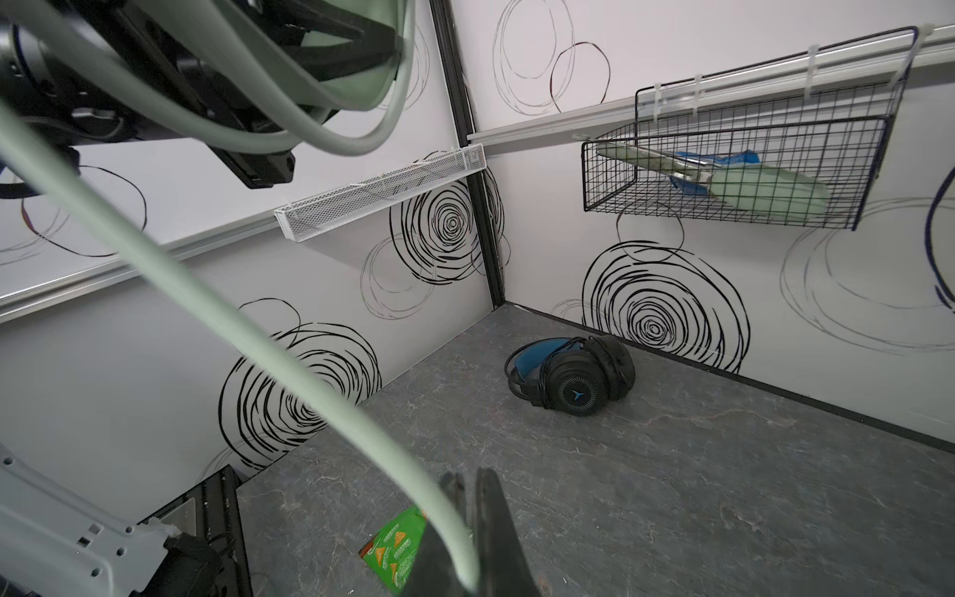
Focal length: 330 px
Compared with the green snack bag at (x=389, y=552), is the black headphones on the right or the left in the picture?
right
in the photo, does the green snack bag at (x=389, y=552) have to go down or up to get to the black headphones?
up
